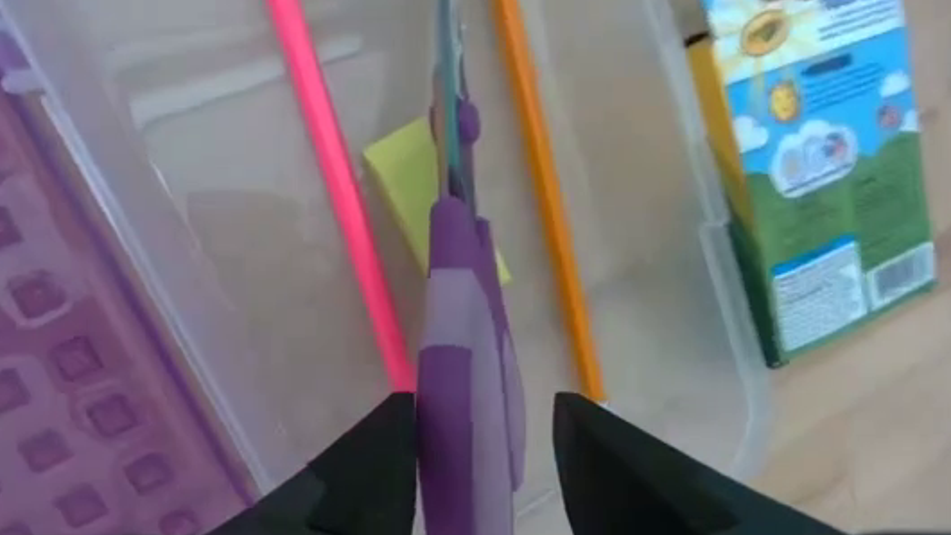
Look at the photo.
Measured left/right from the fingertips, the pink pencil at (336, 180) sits 0.04 meters to the left.
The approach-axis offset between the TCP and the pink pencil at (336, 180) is 0.05 meters.
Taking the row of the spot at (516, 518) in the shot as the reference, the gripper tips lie above it.
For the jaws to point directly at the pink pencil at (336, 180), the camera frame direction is up.
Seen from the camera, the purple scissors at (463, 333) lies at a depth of 0.11 meters.
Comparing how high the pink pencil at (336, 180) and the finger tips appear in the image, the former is higher.
